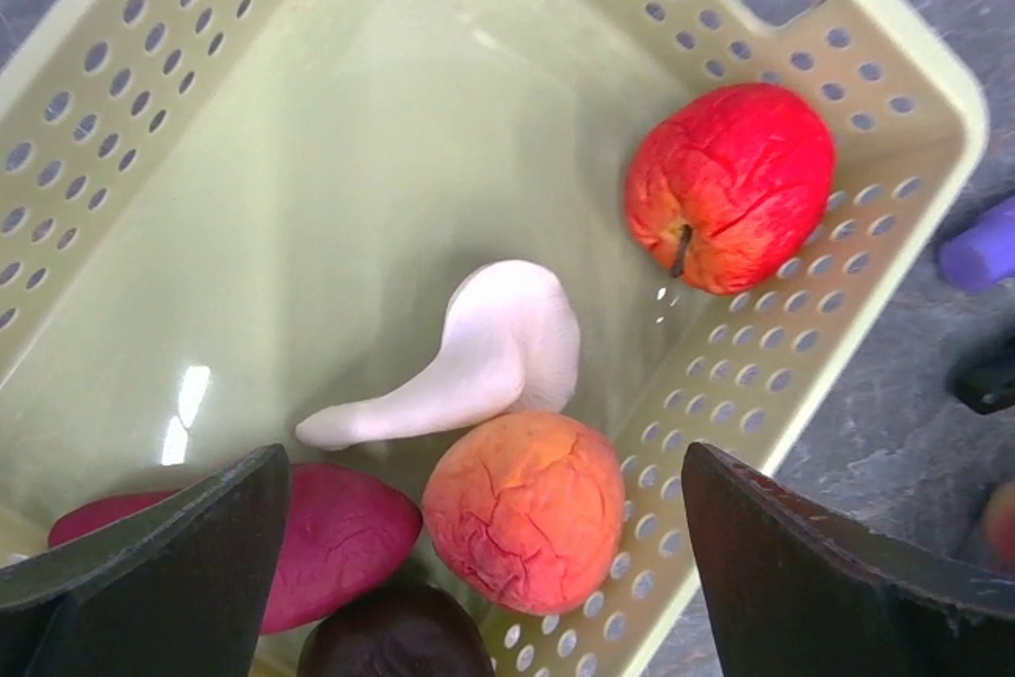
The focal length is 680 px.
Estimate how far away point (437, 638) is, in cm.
20.5
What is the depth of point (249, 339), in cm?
23.3
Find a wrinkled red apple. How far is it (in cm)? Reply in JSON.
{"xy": [729, 187], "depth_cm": 20.1}
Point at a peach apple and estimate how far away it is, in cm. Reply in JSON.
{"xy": [525, 510], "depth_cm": 19.4}
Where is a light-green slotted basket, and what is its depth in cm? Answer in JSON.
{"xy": [55, 173], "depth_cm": 17.4}
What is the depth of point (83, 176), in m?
0.188
